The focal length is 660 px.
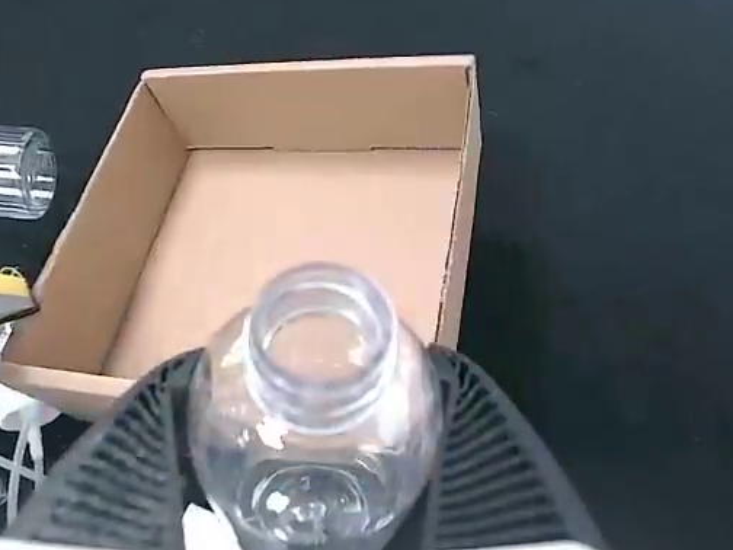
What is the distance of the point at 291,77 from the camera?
0.942 feet

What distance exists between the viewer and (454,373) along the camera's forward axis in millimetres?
120

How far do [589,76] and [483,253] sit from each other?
0.132m

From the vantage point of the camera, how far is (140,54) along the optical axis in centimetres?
34.3

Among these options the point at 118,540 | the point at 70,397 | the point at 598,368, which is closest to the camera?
the point at 118,540

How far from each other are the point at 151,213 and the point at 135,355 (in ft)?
0.231

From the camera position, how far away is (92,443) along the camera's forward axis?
0.099 meters

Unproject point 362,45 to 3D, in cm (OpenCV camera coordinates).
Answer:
(-0.2, -12.7, 36.3)

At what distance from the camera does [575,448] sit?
0.931 ft

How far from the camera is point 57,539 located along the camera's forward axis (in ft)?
0.271

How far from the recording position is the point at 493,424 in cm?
10.8

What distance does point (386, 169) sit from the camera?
1.040 feet

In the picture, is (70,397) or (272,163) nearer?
(70,397)

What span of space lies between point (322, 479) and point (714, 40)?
388 mm

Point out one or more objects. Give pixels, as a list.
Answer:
- uncapped bottle (316, 421)

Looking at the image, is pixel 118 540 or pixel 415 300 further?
pixel 415 300

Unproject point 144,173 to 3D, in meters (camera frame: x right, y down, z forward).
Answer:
(-0.105, -0.048, 0.306)

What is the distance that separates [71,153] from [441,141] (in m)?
0.180
